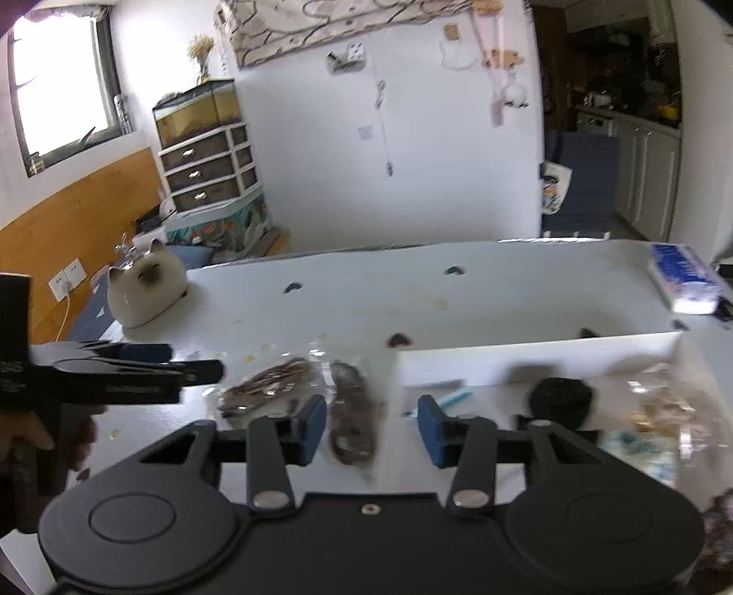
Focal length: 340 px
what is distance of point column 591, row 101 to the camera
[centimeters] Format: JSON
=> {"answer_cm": 208.9}
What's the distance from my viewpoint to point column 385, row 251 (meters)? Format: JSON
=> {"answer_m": 0.597}
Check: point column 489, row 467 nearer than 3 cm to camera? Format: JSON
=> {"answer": false}
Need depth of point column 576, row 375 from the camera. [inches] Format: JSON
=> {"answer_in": 11.9}
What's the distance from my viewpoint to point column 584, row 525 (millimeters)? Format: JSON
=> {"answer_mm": 42}
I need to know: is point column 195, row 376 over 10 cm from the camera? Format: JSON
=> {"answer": true}
